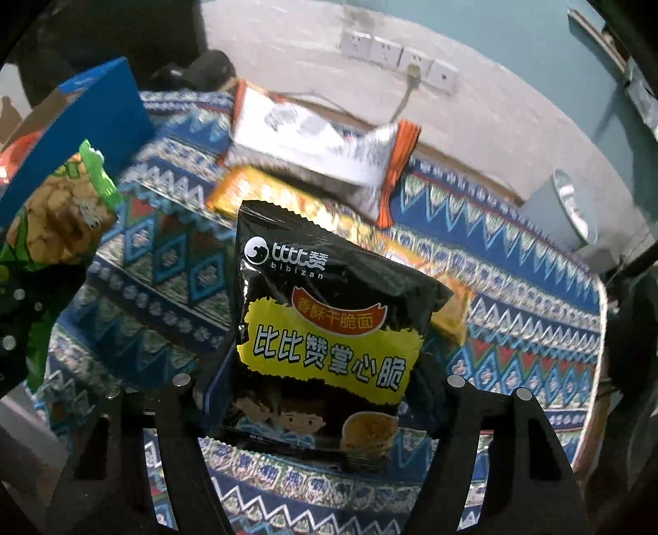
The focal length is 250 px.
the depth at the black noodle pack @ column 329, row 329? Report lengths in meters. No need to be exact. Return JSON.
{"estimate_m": 0.08}
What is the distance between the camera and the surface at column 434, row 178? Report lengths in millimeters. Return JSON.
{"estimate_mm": 208}
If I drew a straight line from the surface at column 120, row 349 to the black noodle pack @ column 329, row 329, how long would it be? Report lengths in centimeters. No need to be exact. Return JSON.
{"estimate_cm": 17}
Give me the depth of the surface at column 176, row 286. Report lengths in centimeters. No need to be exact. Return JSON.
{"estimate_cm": 17}
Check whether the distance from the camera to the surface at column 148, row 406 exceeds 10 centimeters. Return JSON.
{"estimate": false}
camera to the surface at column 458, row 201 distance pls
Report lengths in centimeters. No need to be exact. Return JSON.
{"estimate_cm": 21}
